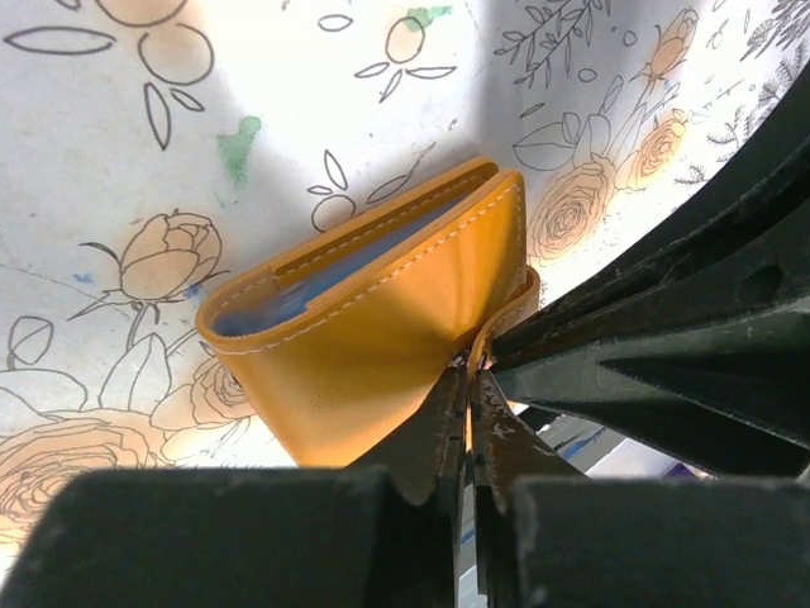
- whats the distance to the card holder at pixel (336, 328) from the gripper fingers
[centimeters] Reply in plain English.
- Straight-line range from the fingertips to the card holder: 5.1 centimeters.
